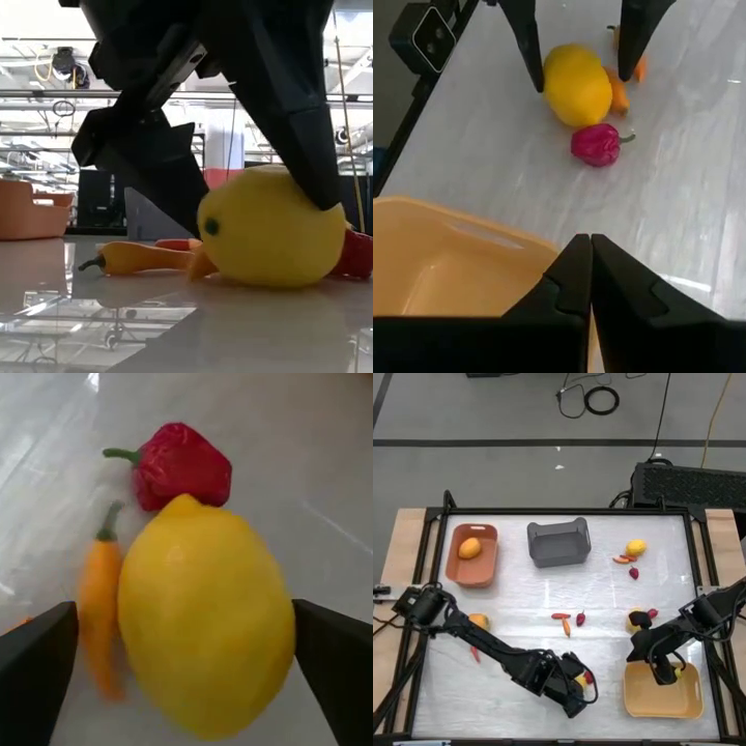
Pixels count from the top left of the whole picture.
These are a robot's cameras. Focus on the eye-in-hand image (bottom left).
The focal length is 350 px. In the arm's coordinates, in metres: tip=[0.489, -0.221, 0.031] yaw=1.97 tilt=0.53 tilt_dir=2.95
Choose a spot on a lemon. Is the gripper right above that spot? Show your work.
Lemon: pixel (205, 614)
Going straight down, the gripper lands at: (180, 619)
Error right in the picture ≈ -0.005 m, after correcting for the viewing angle (in raw pixels, the point is right of the landing spot)
Error up in the picture ≈ 0.003 m
Picture right, in the arm's axes = (cos(yaw), sin(yaw)) = (cos(1.97), sin(1.97)) = (-0.389, 0.921)
Picture up, in the arm's axes = (-sin(yaw), cos(yaw)) = (-0.921, -0.389)
Move = error right · picture right + error up · picture up = -0.005 · (-0.389, 0.921) + 0.003 · (-0.921, -0.389) = (-0.001, -0.006) m
Target = tip + move = (0.489, -0.221) + (-0.001, -0.006) = (0.488, -0.227) m
Length of the move = √((-0.001)² + (-0.006)²) = 0.006 m
Lined up (within 0.02 m)? 0.006 < 0.02, so yes
